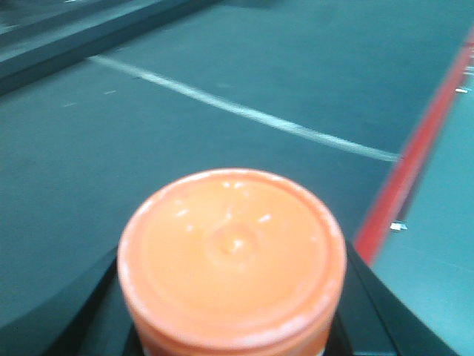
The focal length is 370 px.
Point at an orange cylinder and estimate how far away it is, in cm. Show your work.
Pixel: (231, 256)
Edge pixels: (118, 262), (346, 262)
Apparent size = 346 - 118 = 228 px
Physical size ~ 5.3 cm
Distance = focal length * physical size / apparent size = 370 * 5.3 / 228 = 8.6 cm
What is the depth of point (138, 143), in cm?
72.8
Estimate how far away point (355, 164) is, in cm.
64.6
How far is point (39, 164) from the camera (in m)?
0.69
